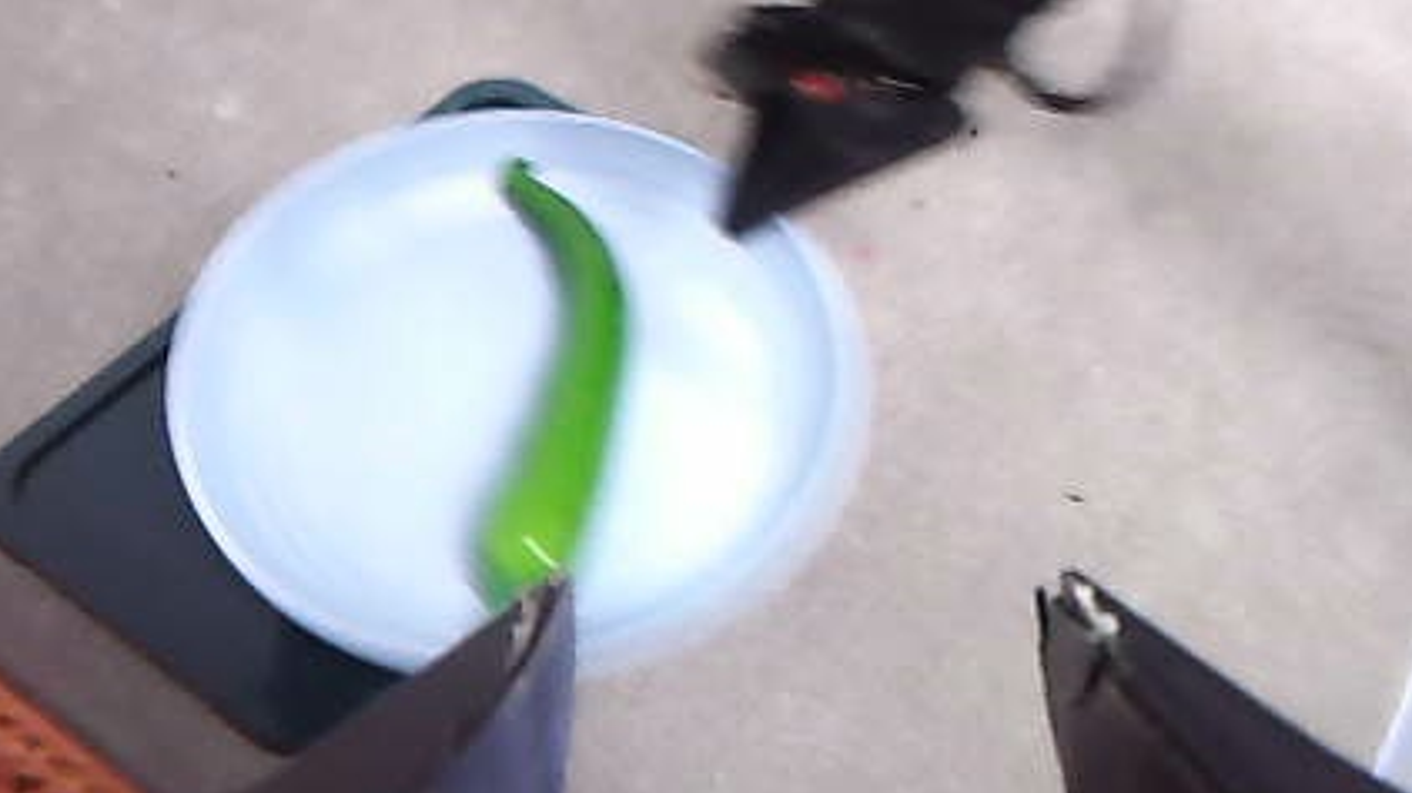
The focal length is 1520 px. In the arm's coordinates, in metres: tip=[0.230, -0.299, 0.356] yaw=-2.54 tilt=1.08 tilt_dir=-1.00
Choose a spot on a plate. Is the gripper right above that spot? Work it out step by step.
Plate: pixel (356, 386)
Where the gripper would land: below the picture
Gap right in the picture: about -0.125 m
Gap up in the picture: about 0.226 m
Picture right, in the arm's axes = (cos(yaw), sin(yaw)) = (cos(-2.54), sin(-2.54)) = (-0.824, -0.566)
Picture up, in the arm's axes = (-sin(yaw), cos(yaw)) = (0.566, -0.824)
Move = gap right * picture right + gap up * picture up = -0.125 * (-0.824, -0.566) + 0.226 * (0.566, -0.824) = (0.231, -0.115) m
New position = tip + move = (0.230, -0.299) + (0.231, -0.115) = (0.461, -0.414) m
Distance to move = sqrt(0.231^2 + (-0.115)^2) = 0.258 m
Lined up (within 0.02 m)? 0.258 >= 0.02, so no
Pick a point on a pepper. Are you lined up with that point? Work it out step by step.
Pepper: pixel (560, 393)
Where the gripper would land: below the picture
Gap right in the picture: about -0.063 m
Gap up in the picture: about 0.226 m
Picture right, in the arm's axes = (cos(yaw), sin(yaw)) = (cos(-2.54), sin(-2.54)) = (-0.824, -0.566)
Picture up, in the arm's axes = (-sin(yaw), cos(yaw)) = (0.566, -0.824)
Move = gap right * picture right + gap up * picture up = -0.063 * (-0.824, -0.566) + 0.226 * (0.566, -0.824) = (0.180, -0.151) m
New position = tip + move = (0.230, -0.299) + (0.180, -0.151) = (0.410, -0.450) m
Distance to move = sqrt(0.180^2 + (-0.151)^2) = 0.235 m
Lined up (within 0.02 m)? 0.235 >= 0.02, so no
